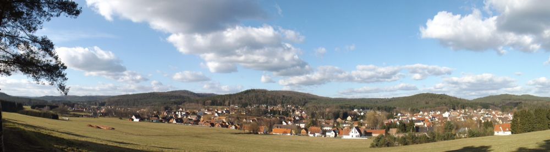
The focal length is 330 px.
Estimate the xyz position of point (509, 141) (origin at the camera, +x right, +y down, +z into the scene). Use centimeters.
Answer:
(2668, 743, 3750)

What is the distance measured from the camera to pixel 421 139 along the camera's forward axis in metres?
60.2

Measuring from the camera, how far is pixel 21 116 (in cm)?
6844

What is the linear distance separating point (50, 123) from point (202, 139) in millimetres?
26251

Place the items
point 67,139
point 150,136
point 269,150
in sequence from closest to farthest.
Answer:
point 67,139 → point 269,150 → point 150,136

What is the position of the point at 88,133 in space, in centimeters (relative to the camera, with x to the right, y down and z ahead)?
(-2566, 785, 4534)

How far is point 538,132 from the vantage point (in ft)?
160

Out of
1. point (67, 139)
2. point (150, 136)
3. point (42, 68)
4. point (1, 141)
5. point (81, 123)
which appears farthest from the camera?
point (81, 123)

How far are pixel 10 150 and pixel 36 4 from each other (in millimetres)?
7505

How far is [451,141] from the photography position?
54.5 m

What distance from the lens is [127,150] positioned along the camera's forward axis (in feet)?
83.6

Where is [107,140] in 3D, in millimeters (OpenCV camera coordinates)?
(-17644, 6809, 34656)

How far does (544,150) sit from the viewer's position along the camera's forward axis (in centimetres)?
2352

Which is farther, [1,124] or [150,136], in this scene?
[150,136]

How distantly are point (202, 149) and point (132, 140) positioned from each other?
11406mm

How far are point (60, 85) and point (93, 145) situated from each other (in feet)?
35.3

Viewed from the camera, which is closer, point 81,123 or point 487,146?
point 487,146

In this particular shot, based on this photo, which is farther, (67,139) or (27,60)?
(67,139)

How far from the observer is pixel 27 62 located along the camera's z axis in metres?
15.3

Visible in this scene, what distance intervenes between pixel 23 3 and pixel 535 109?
85436 millimetres

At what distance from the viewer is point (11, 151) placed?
16.4 metres

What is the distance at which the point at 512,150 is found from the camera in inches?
1017

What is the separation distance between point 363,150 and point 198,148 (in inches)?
910
